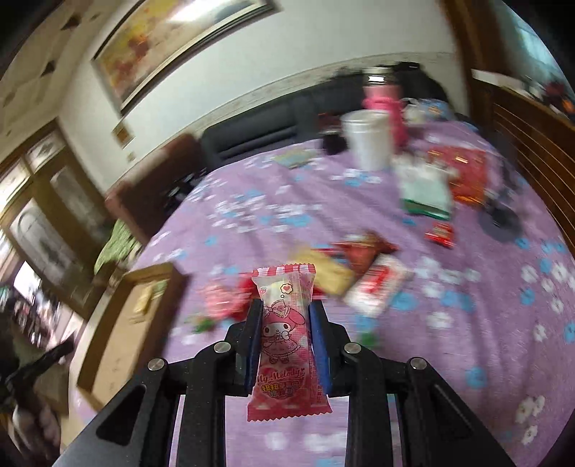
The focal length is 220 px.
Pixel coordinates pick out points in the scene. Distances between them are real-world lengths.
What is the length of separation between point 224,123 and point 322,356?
5.917 feet

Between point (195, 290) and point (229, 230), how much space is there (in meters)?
0.138

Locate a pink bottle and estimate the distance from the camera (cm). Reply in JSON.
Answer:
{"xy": [385, 104], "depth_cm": 34.6}

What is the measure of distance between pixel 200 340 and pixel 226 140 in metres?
1.579

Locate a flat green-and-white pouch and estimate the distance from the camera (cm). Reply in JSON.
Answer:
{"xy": [426, 190], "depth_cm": 26.2}

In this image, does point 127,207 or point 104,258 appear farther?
point 104,258

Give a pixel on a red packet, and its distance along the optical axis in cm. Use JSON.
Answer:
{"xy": [464, 169], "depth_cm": 25.9}

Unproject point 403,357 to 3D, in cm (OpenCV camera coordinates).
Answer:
(10.9, 10.0, 16.2)

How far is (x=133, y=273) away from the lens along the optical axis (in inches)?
16.15

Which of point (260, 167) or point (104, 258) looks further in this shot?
point (104, 258)

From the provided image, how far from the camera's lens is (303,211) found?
1.204 feet

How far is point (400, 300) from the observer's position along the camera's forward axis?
0.663 ft

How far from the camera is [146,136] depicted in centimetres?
179.7

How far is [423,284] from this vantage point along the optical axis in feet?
0.659

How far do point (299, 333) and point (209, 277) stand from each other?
0.895 ft

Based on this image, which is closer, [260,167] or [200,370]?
[200,370]

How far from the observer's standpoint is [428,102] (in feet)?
2.452

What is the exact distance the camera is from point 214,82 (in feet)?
4.428

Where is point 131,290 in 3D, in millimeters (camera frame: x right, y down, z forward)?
(-364, 100, 428)

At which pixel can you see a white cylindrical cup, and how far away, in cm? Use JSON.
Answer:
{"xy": [367, 140], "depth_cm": 33.7}

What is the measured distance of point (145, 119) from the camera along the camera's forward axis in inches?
64.78
